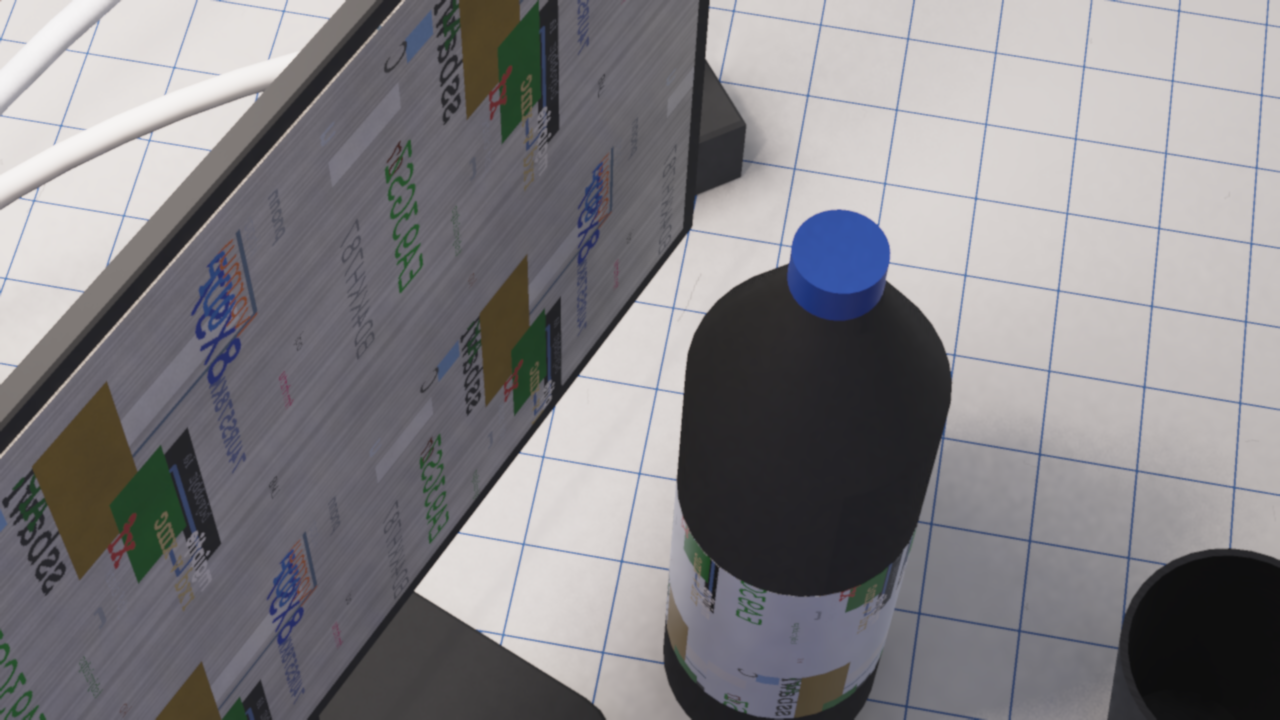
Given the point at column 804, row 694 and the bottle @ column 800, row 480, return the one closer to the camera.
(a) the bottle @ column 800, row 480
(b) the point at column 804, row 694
(a) the bottle @ column 800, row 480

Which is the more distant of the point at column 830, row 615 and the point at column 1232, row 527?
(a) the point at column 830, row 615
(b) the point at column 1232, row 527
(b) the point at column 1232, row 527

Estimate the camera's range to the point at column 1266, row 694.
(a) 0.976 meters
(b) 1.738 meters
(a) 0.976 meters

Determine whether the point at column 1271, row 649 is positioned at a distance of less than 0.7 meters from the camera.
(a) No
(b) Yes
(a) No

